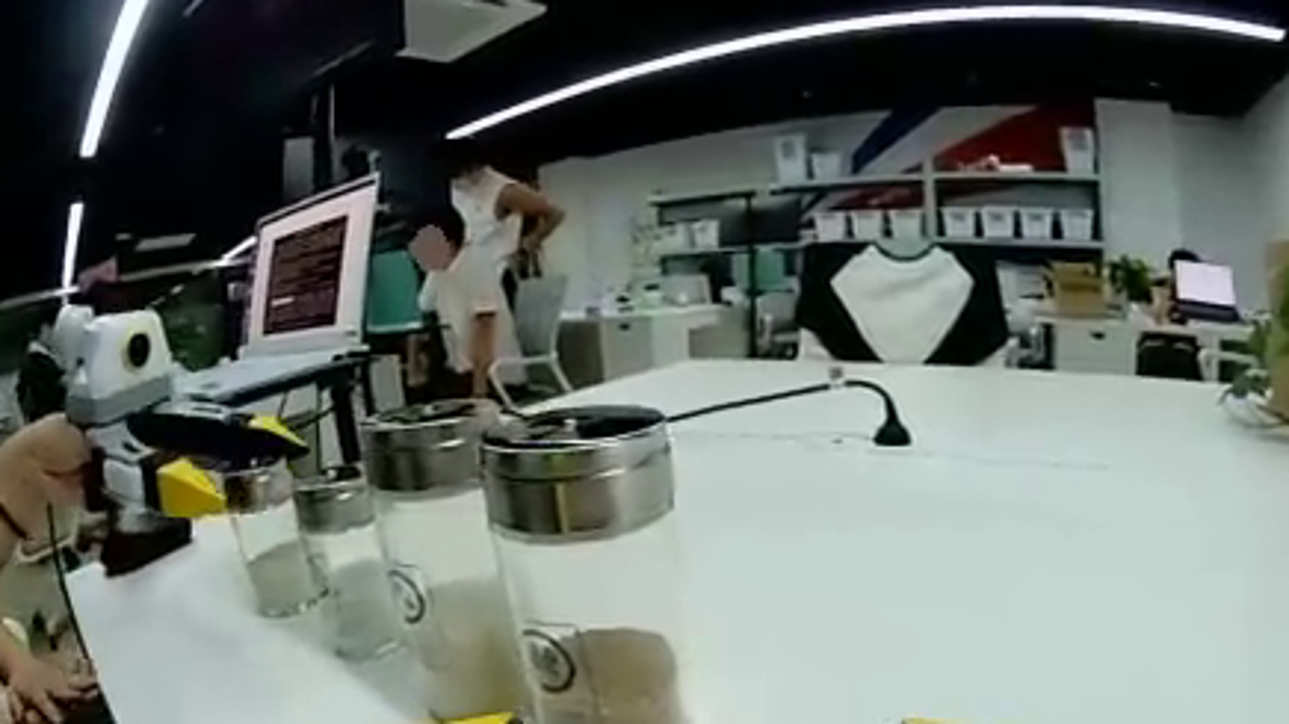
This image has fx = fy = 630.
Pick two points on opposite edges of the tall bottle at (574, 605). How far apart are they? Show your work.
Actual size: about 4.6 cm
Endpoints: (514, 611), (679, 597)
Apparent size = sqrt((679 - 514)^2 + (611 - 597)^2) = 166 px
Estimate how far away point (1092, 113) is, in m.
3.749
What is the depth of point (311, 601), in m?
0.311
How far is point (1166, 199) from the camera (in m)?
3.587
